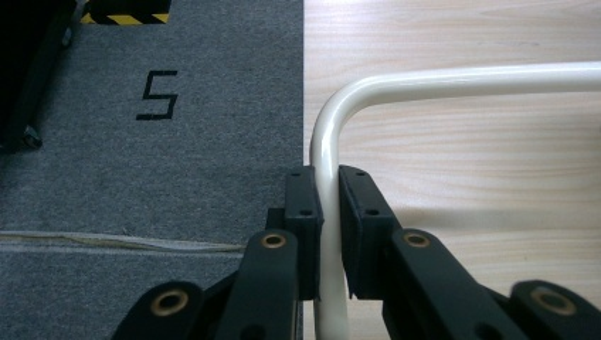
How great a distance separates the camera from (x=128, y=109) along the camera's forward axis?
3.305 ft

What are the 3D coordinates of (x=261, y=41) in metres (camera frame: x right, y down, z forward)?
(-0.138, -0.467, 1.109)

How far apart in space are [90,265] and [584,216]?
1000 millimetres

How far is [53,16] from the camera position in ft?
3.323

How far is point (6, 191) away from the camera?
90.8 centimetres

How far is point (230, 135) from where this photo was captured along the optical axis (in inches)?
37.95

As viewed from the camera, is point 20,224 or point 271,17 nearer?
point 20,224

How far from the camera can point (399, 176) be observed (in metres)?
0.223

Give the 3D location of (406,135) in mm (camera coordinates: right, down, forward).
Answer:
(82, -27, 236)

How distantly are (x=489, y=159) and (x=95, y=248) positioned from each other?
37.60 inches

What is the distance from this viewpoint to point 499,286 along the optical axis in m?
0.194

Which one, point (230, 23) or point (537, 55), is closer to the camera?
point (537, 55)

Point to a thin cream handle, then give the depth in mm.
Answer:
(326, 142), 108 mm

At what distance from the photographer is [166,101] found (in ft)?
3.333

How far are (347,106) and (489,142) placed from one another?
16.4cm

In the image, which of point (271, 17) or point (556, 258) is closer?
point (556, 258)

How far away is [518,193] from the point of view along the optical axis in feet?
0.711

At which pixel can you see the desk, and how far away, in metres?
[459, 43], 0.270 metres

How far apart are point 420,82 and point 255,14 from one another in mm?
1196
